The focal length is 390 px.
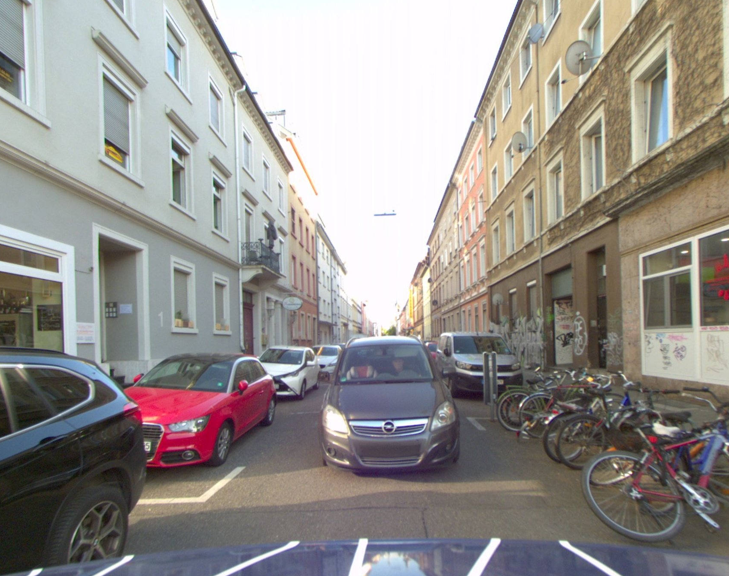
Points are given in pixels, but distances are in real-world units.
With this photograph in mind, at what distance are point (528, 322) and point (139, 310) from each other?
14.5 meters

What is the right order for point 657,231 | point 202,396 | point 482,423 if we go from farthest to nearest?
point 657,231
point 482,423
point 202,396

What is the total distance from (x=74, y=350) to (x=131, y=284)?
2625 mm

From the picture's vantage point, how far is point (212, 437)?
4.68m

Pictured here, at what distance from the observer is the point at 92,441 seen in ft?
8.30

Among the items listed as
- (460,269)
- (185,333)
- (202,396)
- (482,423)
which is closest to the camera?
(202,396)

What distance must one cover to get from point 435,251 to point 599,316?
37.5m

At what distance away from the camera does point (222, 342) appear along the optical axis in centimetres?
1387

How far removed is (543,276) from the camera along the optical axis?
590 inches

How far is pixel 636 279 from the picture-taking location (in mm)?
9279

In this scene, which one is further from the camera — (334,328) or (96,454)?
(334,328)

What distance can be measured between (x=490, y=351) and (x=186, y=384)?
866cm

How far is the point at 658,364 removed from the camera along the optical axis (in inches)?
331

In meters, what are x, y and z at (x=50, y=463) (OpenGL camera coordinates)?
(-1.83, -1.02, -2.15)

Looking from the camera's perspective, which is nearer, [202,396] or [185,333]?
[202,396]

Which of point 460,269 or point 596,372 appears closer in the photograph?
point 596,372

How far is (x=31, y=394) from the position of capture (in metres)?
2.33

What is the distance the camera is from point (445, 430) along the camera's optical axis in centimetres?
434

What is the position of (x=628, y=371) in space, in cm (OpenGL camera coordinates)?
(648, -207, -938)

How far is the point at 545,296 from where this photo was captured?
48.6ft

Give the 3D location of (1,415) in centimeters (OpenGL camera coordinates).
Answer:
(-203, -72, -210)

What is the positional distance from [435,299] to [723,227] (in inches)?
1706

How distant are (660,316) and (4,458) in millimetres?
10679
